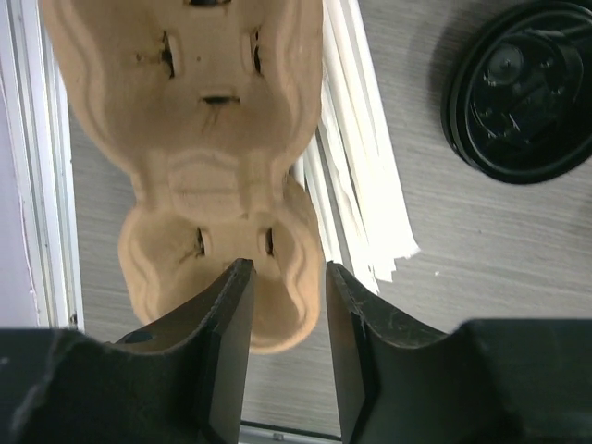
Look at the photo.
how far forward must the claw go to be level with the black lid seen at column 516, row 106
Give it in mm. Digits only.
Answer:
92
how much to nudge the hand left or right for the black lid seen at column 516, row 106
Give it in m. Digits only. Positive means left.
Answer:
-0.124
